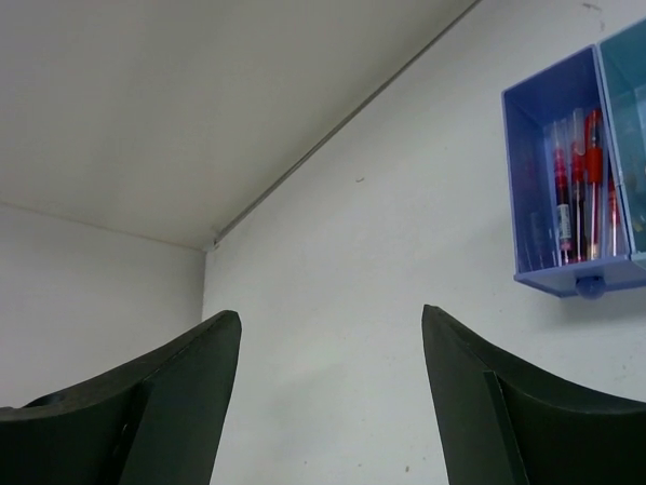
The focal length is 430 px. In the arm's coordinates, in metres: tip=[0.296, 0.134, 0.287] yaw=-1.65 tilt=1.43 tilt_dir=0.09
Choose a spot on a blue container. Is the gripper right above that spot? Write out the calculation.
Blue container: at (644, 59)
Spot straight below the gripper: (625, 394)
Offset right in the picture ≈ 0.092 m
Offset up in the picture ≈ 0.221 m
Picture right, in the arm's axes = (cos(yaw), sin(yaw)) = (cos(-1.65), sin(-1.65)) = (-0.079, -0.997)
Picture up, in the arm's axes = (-sin(yaw), cos(yaw)) = (0.997, -0.079)
Move = offset right * picture right + offset up * picture up = 0.092 * (-0.079, -0.997) + 0.221 * (0.997, -0.079) = (0.213, -0.109) m
Target = tip + move = (0.296, 0.134) + (0.213, -0.109) = (0.509, 0.025) m
Distance to move = sqrt(0.213^2 + (-0.109)^2) = 0.239 m
Lined up (within 0.02 m)? 0.239 >= 0.02, so no
